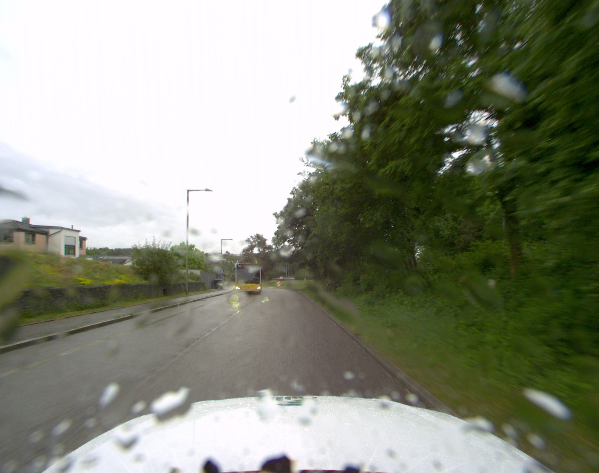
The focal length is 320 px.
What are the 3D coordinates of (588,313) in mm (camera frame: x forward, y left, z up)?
(5375, -4714, -1267)

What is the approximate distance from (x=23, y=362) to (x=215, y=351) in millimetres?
3385

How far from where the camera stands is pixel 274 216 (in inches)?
1421

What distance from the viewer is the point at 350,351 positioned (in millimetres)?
6352

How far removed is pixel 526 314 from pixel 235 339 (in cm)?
582

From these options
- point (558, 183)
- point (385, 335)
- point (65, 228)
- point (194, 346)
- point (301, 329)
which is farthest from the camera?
point (65, 228)

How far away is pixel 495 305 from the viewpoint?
777 cm

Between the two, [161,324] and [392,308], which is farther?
[161,324]

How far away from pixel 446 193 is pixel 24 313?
13.0 meters

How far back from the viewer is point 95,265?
17012 mm

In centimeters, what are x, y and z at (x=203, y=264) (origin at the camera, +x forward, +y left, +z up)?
(4868, 1490, -427)

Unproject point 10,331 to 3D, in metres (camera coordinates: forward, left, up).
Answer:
(7.89, 7.56, -2.44)

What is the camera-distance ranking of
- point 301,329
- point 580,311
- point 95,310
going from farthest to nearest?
1. point 95,310
2. point 301,329
3. point 580,311

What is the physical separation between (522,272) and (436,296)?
300cm

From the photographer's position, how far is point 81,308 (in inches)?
487

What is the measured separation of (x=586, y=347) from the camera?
183 inches

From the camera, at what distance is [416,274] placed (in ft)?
46.7

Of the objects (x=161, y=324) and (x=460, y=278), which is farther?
(x=460, y=278)

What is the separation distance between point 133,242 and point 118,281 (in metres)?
5.49

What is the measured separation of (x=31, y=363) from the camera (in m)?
5.46

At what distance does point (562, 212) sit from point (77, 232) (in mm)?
42820

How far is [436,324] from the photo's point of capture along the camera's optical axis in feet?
22.6

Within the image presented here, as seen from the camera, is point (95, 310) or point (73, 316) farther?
point (95, 310)
